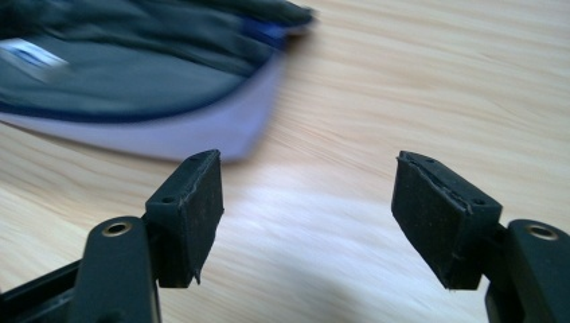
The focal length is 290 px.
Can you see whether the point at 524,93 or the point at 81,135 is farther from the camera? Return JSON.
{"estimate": "point at 524,93"}

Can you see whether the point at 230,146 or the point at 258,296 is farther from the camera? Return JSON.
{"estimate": "point at 230,146"}

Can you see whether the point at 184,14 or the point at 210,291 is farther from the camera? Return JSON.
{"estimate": "point at 184,14"}

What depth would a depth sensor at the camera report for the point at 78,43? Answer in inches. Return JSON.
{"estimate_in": 8.9}

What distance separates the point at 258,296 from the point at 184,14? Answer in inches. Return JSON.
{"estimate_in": 7.4}

